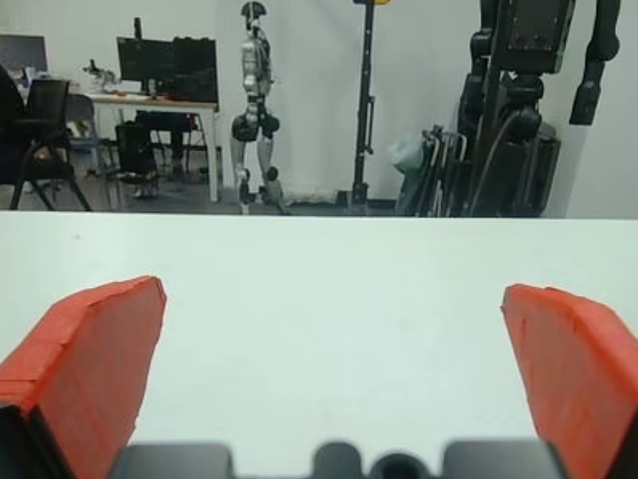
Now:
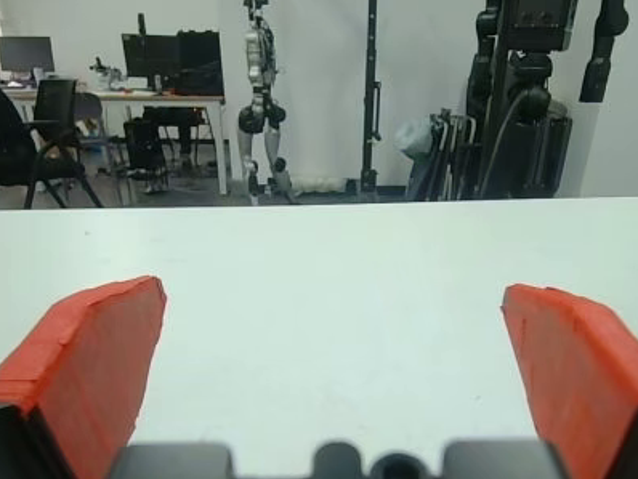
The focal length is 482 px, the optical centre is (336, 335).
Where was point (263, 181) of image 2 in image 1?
[254, 190]
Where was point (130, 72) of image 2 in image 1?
[124, 76]
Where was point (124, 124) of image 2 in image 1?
[115, 127]
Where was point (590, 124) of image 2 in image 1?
[578, 146]
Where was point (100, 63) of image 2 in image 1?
[94, 65]
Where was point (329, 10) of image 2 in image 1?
[326, 24]
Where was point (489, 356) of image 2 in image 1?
[487, 372]
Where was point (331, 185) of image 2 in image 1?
[322, 196]
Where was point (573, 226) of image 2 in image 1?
[566, 245]
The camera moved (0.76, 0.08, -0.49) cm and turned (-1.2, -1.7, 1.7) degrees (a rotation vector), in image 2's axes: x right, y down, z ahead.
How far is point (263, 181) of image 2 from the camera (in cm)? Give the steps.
Same point in image 1: (254, 190)
Lens distortion: small
Without the rotation = (254, 190) rotated by (1.2, 1.7, -1.7) degrees = (264, 182)
Shift in x = 264 - 263 = 1 px, too small to triangulate
Depth by eye ≈ 288.7 cm
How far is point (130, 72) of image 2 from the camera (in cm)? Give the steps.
Same point in image 1: (124, 76)
Lens distortion: small
Without the rotation = (124, 76) rotated by (1.2, 1.7, -1.7) degrees = (131, 72)
Shift in x = 131 - 130 = 1 px, too small to triangulate
Depth by eye ≈ 324.7 cm
